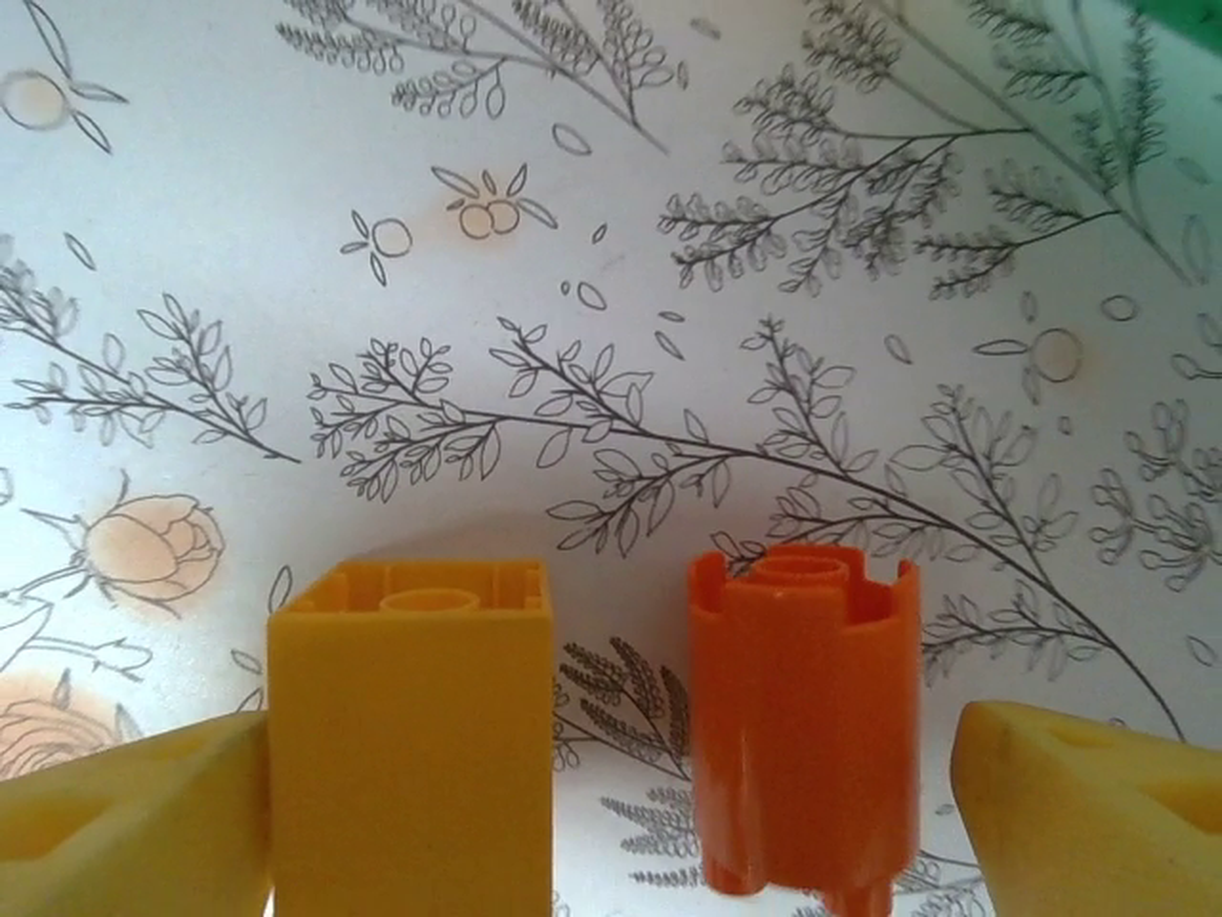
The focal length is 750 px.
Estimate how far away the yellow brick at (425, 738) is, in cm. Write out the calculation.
Physical size ≈ 3.1 cm
Endpoints: (268, 738), (550, 738)
Size in pixels = 550 - 268 = 282 px
Distance = focal length · physical size / size in pixels = 750 · 3.1 / 282 = 8.2 cm
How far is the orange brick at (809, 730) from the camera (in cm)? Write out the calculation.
Physical size ≈ 3.0 cm
Endpoints: (692, 730), (919, 730)
Size in pixels = 919 - 692 = 227 px
Distance = focal length · physical size / size in pixels = 750 · 3.0 / 227 = 9.9 cm
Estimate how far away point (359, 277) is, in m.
0.110
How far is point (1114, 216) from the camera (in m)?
0.123
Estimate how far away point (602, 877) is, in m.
0.120
